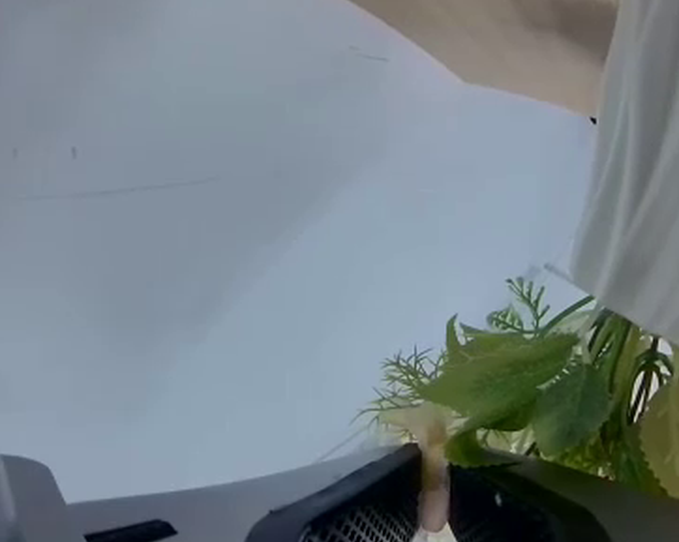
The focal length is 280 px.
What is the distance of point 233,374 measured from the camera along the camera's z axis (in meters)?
0.598

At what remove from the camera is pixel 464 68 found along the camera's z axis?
0.464 metres

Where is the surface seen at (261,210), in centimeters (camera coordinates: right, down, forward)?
(-12.9, -9.9, 48.5)

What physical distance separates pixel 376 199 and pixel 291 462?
96.1 cm

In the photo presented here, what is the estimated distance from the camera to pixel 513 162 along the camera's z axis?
92.9 cm

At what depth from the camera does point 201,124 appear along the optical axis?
36.8 centimetres

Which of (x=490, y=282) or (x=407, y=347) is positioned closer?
(x=407, y=347)

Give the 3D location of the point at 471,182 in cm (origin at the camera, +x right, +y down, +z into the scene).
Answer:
(40.6, -29.6, 83.3)

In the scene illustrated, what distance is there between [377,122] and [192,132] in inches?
12.75

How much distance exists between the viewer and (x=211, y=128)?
0.377 metres

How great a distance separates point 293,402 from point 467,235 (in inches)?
32.59

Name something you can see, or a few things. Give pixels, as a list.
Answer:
- flower stem [430, 481]
- leaves [567, 387]

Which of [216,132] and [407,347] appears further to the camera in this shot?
[407,347]

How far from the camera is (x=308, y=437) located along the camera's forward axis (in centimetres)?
94.6

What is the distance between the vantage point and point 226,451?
685mm

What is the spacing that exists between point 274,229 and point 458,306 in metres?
1.065

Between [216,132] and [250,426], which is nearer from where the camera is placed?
[216,132]

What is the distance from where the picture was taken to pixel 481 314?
163.6 centimetres
